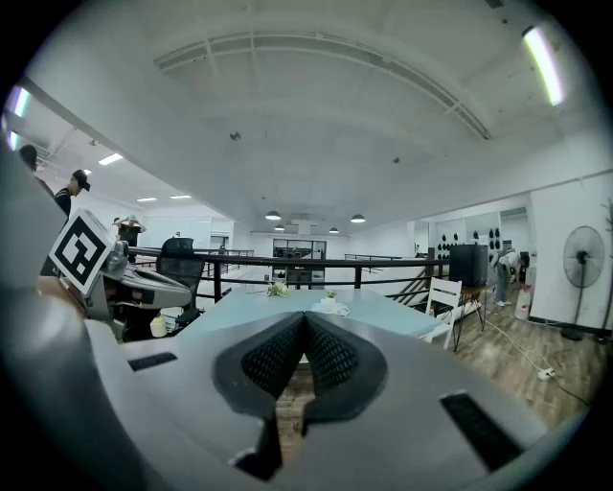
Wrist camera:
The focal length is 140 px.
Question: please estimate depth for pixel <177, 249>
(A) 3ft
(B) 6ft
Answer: A

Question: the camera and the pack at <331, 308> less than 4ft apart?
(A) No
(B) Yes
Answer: B

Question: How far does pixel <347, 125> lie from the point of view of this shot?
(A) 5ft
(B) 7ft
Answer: B

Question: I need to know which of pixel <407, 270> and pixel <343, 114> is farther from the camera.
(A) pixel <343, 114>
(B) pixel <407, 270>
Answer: B

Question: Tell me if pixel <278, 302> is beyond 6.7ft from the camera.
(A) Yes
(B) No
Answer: B

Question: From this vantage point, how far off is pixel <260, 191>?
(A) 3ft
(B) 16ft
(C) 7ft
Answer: B

